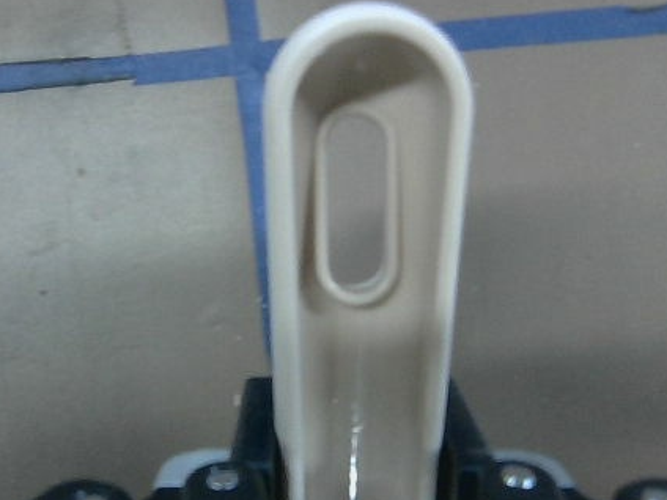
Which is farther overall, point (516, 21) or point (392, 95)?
point (516, 21)

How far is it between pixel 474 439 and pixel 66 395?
15.0 centimetres

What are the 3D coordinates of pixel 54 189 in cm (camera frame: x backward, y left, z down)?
(-23.4, 9.1, -2.0)

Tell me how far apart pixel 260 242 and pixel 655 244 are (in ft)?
0.42

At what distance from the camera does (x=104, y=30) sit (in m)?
0.24

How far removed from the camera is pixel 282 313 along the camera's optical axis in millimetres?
129

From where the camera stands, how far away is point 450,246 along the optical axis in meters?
0.14

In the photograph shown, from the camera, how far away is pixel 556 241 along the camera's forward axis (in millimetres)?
238

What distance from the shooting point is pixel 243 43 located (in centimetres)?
23.7

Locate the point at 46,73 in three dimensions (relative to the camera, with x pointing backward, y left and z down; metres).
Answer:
(-0.234, 0.094, -0.058)

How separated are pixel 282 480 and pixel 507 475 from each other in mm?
41

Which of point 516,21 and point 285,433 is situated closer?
point 285,433

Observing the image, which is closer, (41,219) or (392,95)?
(392,95)

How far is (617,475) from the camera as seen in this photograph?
235mm

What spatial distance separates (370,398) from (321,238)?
35 millimetres

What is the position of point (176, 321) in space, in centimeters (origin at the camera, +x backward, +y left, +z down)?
(-23.3, 5.1, 2.3)

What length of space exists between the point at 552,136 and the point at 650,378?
8.3 cm

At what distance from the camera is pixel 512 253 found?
23.7cm

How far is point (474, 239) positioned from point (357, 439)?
0.10m

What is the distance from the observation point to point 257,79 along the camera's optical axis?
0.24 m

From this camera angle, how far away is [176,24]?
23.8 centimetres
